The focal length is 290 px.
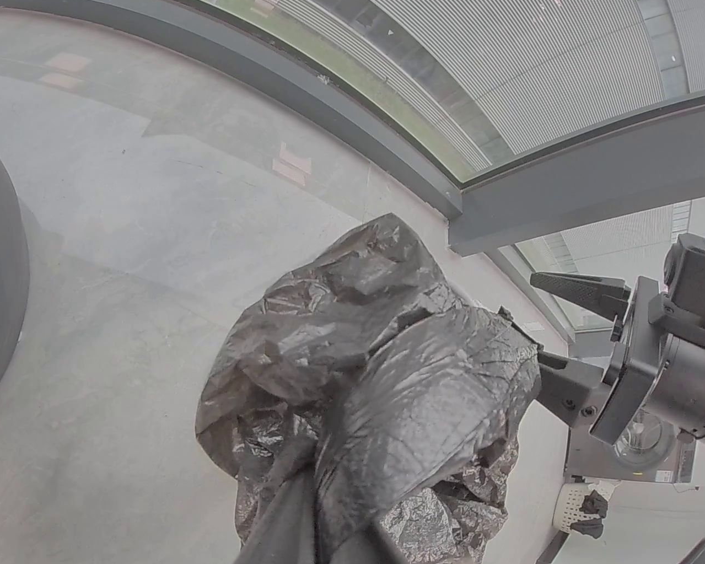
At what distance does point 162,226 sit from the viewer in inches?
11.36

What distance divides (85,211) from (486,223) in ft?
2.278

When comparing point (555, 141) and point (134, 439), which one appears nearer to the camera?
point (134, 439)

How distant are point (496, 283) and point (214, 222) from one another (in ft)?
2.633

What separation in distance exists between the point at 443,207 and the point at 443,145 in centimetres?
13.7

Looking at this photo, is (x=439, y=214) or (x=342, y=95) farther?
(x=439, y=214)

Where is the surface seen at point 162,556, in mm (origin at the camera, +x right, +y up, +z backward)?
(-212, -311, -190)

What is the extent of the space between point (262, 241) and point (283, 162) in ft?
0.444

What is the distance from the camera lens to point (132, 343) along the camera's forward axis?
242mm

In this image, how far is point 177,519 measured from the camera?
0.714 feet

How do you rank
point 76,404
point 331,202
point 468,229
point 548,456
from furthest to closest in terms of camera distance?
point 548,456 → point 468,229 → point 331,202 → point 76,404

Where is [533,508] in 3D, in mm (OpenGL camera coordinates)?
(861, -976, -947)

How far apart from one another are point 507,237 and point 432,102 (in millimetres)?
312

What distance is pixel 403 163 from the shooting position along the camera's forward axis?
0.551 metres

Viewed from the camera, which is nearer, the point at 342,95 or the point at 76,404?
the point at 76,404

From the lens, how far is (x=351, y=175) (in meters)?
0.497

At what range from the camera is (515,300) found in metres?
0.940

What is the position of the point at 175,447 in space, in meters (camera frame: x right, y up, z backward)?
(-0.192, -0.179, -0.243)

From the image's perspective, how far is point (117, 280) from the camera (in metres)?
0.245

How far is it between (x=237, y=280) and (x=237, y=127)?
0.761 ft

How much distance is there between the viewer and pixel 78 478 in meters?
0.166

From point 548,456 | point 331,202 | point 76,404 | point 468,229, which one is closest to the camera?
point 76,404

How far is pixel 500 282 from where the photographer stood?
34.20 inches
